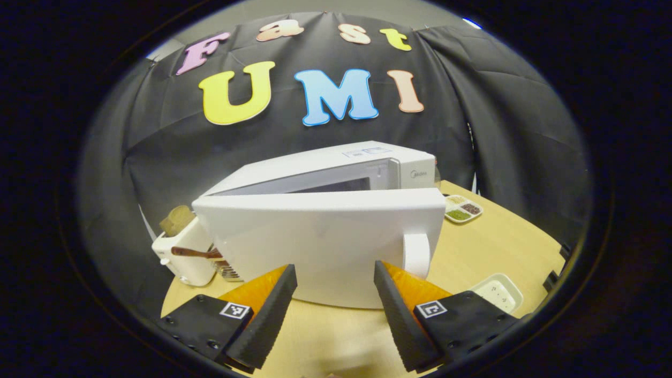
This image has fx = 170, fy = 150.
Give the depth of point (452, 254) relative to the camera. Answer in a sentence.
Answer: The estimated depth of point (452, 254) from the camera is 34.0 cm.
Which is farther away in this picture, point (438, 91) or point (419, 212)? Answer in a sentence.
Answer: In terms of distance to the camera, between point (438, 91) and point (419, 212) the larger belongs to point (438, 91).
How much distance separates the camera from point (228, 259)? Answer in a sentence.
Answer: From the lens, point (228, 259) is about 24.8 cm away.
